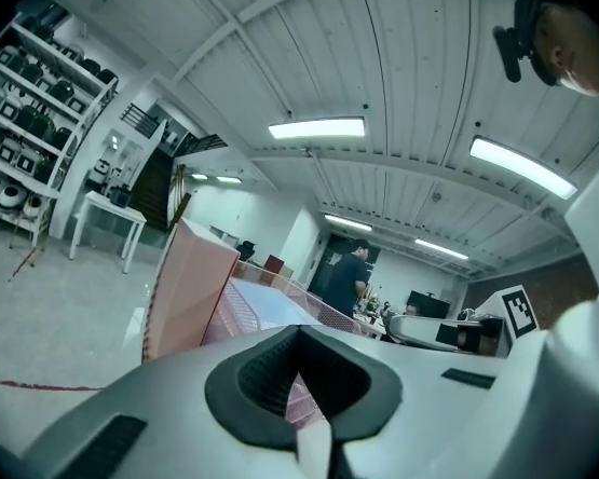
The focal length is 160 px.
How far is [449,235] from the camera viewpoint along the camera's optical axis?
280.4 centimetres

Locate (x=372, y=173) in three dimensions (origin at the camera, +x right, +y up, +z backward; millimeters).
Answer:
(1186, 1082, -2426)

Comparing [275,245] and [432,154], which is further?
[275,245]

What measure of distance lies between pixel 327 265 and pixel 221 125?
429.0cm

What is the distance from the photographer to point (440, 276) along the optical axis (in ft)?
12.764

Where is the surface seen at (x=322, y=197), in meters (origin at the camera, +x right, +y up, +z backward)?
(0.582, 1.073, -4.112)

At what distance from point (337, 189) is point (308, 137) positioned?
1400 millimetres

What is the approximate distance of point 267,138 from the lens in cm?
269.0

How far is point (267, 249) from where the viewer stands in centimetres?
378.4

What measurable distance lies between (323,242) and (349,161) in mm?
2954

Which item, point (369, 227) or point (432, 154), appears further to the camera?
point (369, 227)

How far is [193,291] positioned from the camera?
16.4cm

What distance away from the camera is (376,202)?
3.191 metres

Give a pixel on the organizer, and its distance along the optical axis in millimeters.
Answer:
(181, 292), 155 millimeters

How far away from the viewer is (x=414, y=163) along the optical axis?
1.753 meters

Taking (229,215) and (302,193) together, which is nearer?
(302,193)

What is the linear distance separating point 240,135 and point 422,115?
9.882ft

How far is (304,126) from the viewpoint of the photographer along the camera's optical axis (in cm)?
161.8
